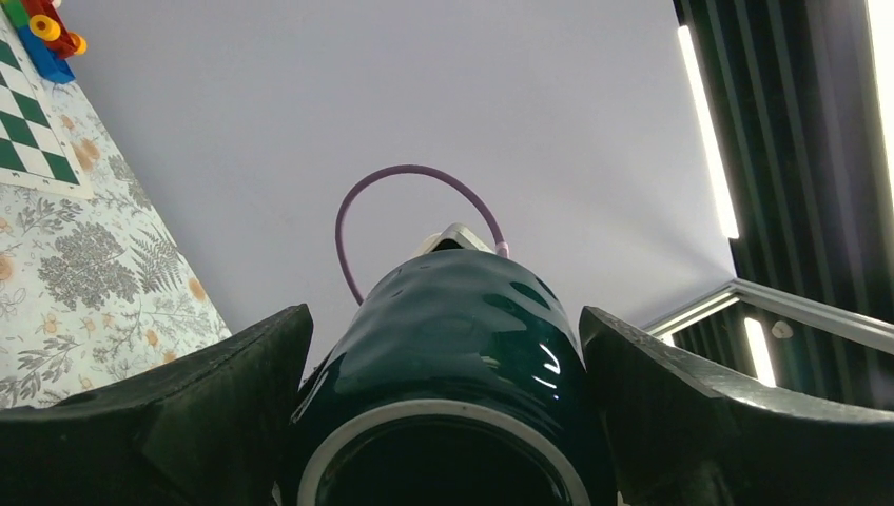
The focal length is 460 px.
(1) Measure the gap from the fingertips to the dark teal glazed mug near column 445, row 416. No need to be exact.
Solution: Approx. 6 centimeters.
